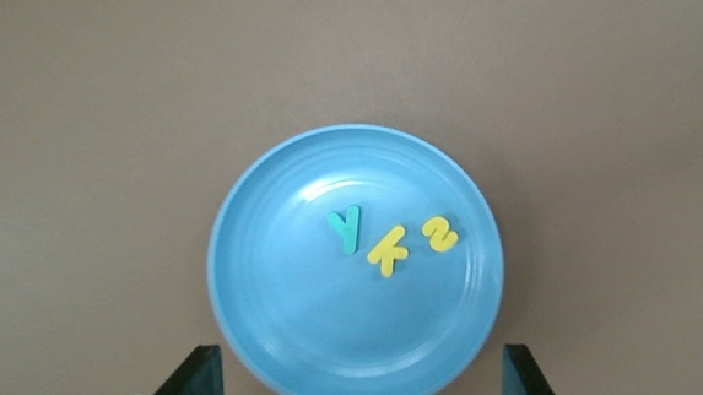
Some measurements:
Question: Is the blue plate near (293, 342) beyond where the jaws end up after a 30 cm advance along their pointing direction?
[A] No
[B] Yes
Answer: A

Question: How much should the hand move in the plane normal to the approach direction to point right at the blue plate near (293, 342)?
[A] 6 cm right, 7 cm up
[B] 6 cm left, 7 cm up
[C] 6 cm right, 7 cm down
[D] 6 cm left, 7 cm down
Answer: D

